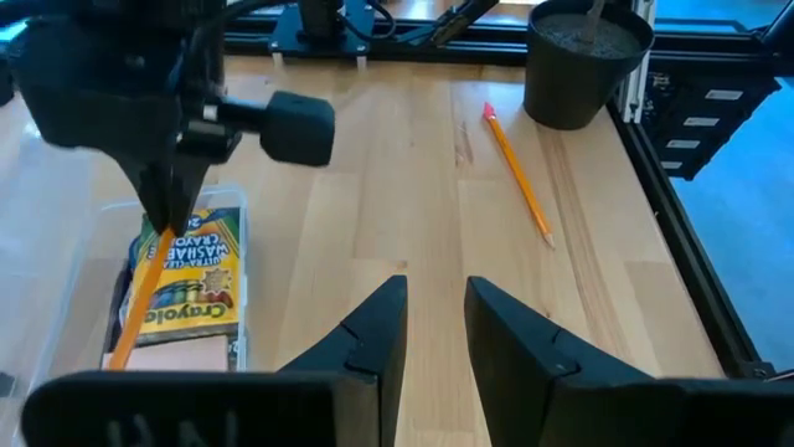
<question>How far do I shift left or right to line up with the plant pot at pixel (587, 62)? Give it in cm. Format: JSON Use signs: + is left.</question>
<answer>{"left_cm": -16.1}</answer>
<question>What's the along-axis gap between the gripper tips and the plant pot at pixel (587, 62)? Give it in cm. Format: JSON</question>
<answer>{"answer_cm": 30.1}</answer>
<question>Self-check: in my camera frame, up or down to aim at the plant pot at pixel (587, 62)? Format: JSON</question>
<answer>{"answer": "up"}</answer>
